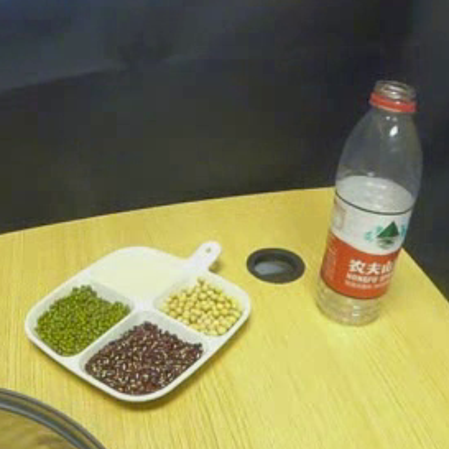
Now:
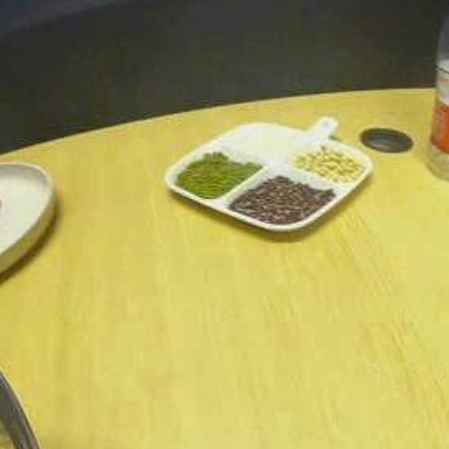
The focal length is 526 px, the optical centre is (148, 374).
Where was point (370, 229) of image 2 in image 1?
[238, 393]
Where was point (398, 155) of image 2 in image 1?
[285, 286]
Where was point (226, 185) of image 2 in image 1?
[88, 334]
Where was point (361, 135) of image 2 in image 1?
[248, 259]
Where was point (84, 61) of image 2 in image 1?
out of view
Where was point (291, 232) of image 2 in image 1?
[147, 402]
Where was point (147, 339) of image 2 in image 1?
out of view
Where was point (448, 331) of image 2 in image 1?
out of view
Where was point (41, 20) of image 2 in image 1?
out of view
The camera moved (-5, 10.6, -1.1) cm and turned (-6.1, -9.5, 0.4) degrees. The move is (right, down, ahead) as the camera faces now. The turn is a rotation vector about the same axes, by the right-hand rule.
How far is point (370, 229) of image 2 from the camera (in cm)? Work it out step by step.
In image 1: (238, 393)
Lens distortion: too large to triangulate
Depth ≈ 38.6 cm
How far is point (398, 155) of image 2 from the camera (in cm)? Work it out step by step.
In image 1: (285, 286)
Lens distortion: too large to triangulate
Depth ≈ 44.6 cm
